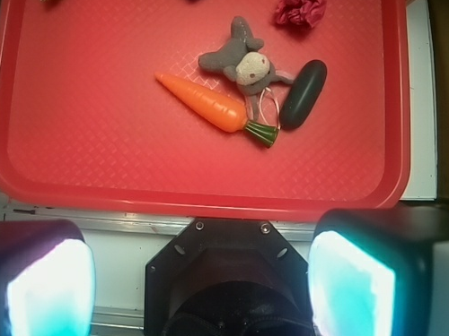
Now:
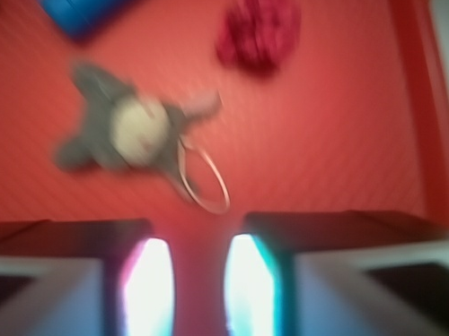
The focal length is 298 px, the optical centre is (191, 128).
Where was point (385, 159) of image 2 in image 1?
[365, 96]
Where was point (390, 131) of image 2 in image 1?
[370, 81]
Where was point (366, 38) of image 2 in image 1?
[365, 23]
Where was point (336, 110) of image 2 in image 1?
[339, 63]
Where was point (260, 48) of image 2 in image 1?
[302, 20]
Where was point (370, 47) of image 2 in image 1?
[366, 29]
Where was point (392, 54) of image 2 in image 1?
[379, 36]
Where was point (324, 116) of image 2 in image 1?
[331, 65]
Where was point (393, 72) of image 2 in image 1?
[378, 46]
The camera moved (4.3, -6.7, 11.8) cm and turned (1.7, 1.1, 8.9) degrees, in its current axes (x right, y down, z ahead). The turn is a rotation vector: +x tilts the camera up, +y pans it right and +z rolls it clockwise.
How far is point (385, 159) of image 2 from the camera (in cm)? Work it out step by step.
Match in image 1: (365, 96)
Lens distortion: too large to triangulate
Depth ≈ 17.3 cm
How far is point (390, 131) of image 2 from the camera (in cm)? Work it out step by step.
Match in image 1: (370, 81)
Lens distortion: too large to triangulate
Depth ≈ 17.4 cm
